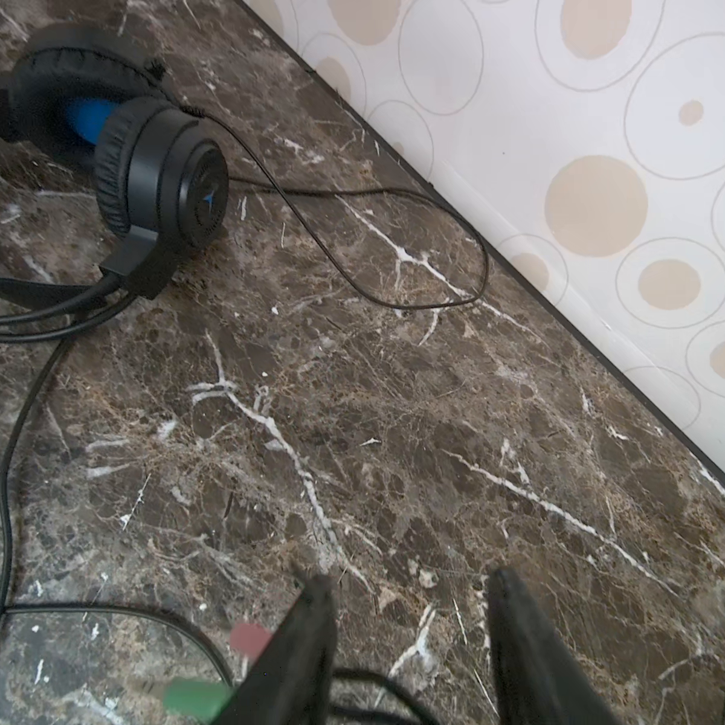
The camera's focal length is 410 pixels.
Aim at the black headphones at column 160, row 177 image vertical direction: Up
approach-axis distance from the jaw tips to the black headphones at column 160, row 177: 227 mm
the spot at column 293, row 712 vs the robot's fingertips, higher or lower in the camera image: Lower
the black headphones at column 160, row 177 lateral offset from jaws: Left: 162 mm
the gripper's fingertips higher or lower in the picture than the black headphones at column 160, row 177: Lower
